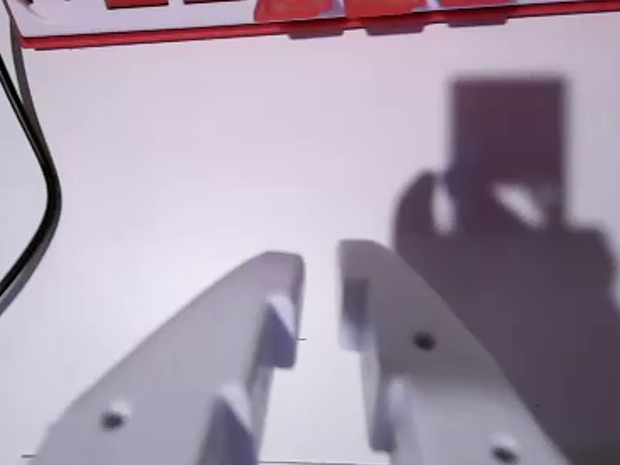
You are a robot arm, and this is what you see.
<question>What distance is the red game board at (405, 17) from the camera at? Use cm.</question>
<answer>approx. 23.2cm</answer>
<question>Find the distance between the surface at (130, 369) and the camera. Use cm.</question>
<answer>approx. 7.2cm</answer>
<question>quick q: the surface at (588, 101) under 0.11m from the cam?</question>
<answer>no</answer>
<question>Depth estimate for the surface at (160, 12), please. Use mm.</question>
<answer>approx. 222mm</answer>
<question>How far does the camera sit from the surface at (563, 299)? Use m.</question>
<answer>approx. 0.231m</answer>
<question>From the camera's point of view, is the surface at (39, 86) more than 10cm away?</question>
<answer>yes</answer>
